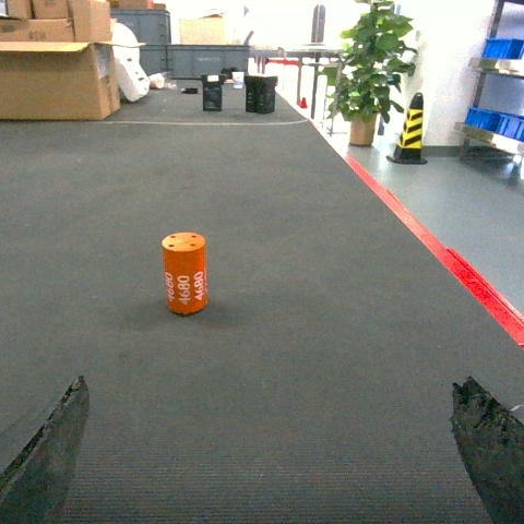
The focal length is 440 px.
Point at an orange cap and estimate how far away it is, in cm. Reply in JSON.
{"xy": [185, 274], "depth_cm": 44.2}
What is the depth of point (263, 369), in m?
0.394
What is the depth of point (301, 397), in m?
0.365
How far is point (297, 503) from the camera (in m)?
0.290
